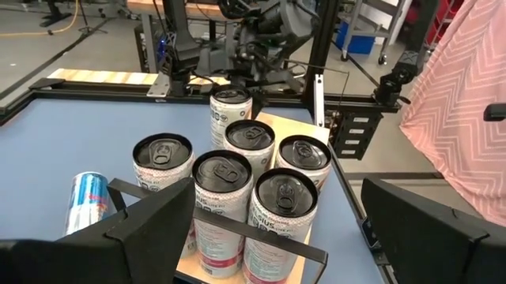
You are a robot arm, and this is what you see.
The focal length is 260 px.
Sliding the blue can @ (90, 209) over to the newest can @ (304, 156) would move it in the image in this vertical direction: up.
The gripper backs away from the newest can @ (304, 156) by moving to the left.
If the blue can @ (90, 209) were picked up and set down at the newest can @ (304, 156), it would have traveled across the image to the right.
